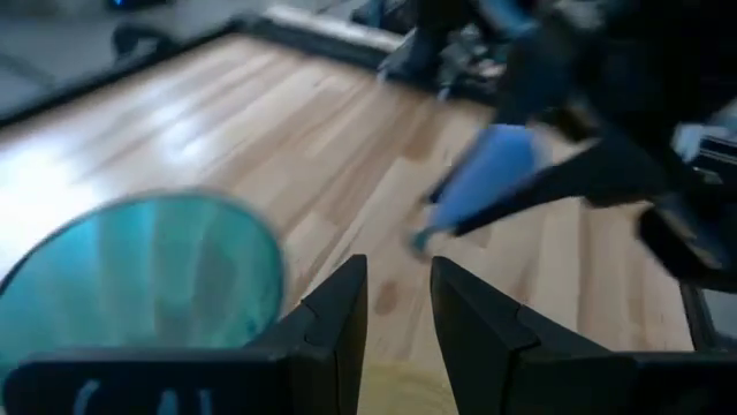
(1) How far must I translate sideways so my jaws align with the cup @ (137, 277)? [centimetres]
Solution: 11.2 cm to the left
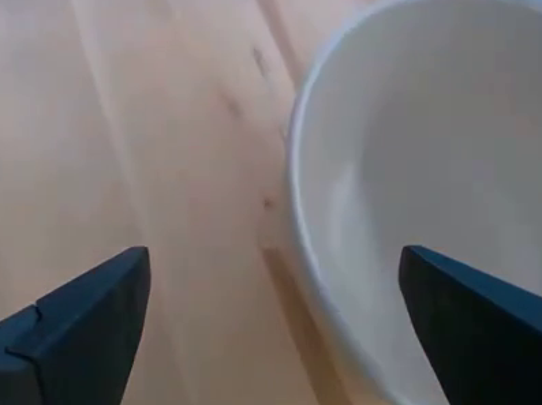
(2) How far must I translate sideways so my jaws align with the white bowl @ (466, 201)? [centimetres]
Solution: 7.3 cm to the right
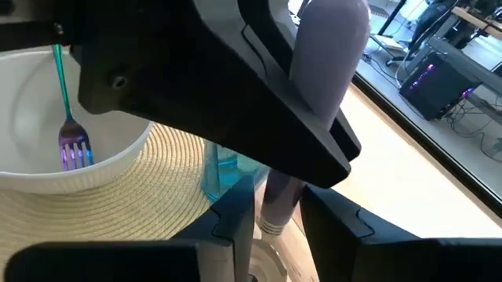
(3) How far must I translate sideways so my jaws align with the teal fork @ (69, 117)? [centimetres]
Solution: 19.4 cm to the left
